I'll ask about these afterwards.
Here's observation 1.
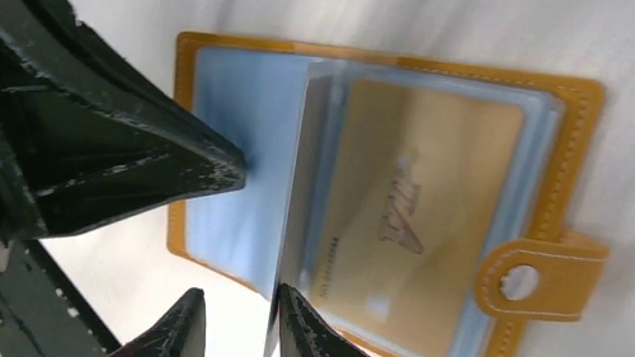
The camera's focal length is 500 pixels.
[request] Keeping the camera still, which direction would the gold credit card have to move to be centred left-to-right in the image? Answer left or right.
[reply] left
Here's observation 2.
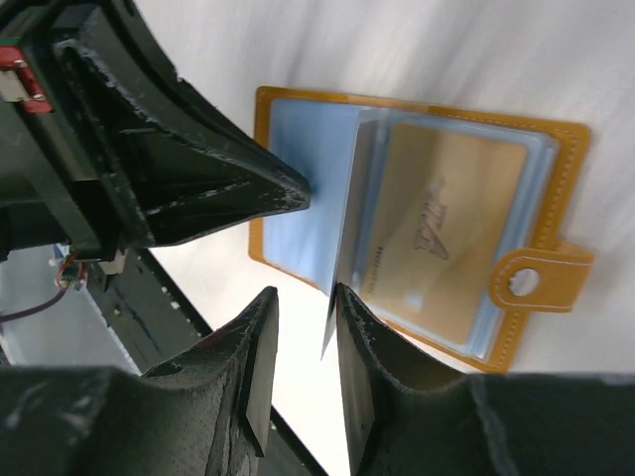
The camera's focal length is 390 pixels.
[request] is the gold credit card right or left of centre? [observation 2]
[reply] right
